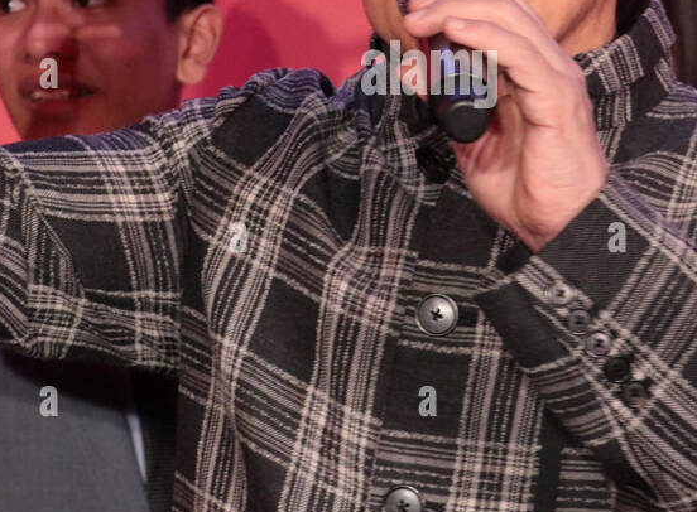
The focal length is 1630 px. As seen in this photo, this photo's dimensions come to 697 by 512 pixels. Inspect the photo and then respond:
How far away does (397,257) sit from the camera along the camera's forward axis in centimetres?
143

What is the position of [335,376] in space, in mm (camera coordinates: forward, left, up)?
(1401, 11, -102)

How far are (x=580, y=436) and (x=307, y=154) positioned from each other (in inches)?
17.5

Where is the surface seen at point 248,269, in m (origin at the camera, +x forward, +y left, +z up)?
(1.45, 0.09, -0.01)

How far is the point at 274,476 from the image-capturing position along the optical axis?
1.37 meters

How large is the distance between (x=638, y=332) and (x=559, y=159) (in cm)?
14

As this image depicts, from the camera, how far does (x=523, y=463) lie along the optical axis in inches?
53.1

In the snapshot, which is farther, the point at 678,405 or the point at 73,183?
the point at 73,183

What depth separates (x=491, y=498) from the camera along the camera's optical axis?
1341 millimetres

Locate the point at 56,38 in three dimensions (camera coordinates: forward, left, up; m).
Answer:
(2.37, 0.42, 0.32)

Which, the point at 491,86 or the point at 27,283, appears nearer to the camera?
the point at 491,86

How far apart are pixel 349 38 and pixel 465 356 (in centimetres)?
136

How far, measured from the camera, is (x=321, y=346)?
4.66ft

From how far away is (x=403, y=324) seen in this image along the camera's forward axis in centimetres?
140

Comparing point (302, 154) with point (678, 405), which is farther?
point (302, 154)

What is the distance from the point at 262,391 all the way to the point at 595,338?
1.13 feet

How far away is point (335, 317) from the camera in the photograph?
142 cm

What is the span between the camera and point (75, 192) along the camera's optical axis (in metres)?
1.46

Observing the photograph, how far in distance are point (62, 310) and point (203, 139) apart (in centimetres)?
22

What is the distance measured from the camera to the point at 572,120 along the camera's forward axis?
3.84 ft

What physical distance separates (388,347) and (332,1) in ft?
4.37
